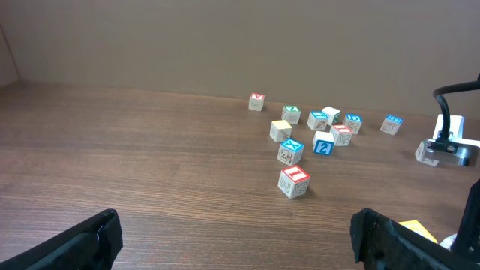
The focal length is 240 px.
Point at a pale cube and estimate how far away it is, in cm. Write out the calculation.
Location: (294, 181)
Opposite edges: (283, 191), (303, 171)
Apparent span = √((303 − 283)² + (191 − 171)²) = 28 px
Physical span ≈ 4.0 cm
Depth = focal length × physical span / apparent span = 240 × 4.0 / 28 = 34.3 cm
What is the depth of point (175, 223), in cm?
28.6
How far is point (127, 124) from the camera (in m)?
0.462
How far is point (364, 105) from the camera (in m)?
0.629
